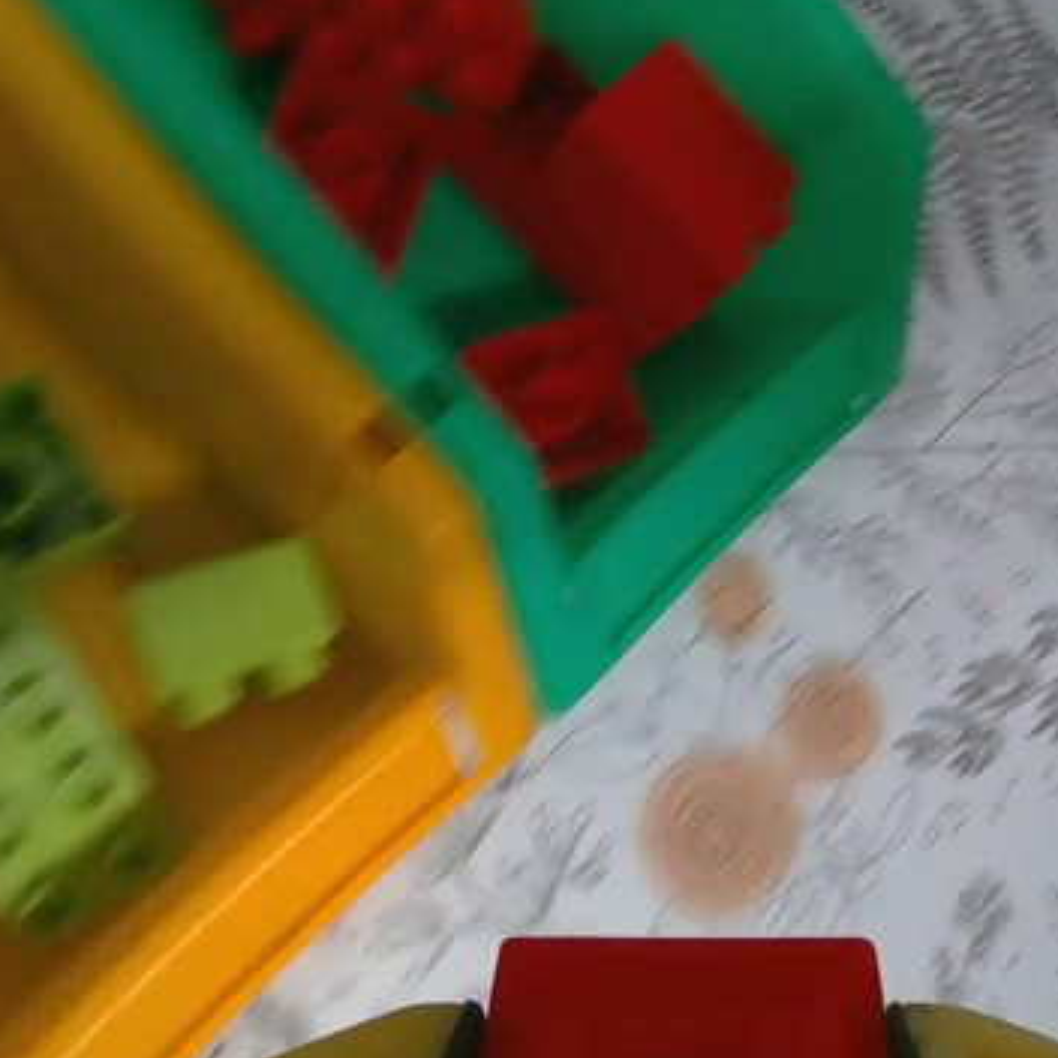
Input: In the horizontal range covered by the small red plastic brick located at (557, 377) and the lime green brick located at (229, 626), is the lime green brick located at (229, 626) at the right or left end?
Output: Left
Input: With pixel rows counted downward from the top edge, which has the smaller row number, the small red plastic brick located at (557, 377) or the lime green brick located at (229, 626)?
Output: The small red plastic brick
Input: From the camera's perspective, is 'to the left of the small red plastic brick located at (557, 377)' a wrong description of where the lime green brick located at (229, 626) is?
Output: No
